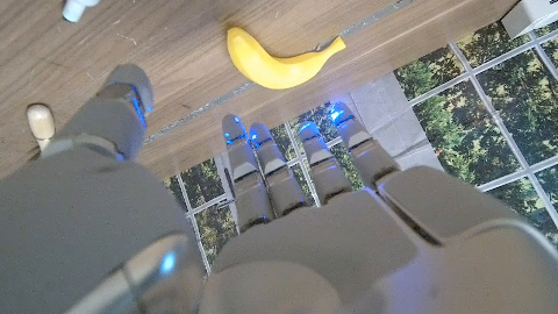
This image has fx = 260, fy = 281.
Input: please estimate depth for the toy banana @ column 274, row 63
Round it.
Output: 30 cm.
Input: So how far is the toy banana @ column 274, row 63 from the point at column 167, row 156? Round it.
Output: 36 cm.
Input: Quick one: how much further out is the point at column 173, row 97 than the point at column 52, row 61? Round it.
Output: 12 cm.
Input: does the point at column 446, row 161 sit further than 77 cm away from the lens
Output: No.
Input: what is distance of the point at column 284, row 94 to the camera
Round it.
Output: 46 cm.
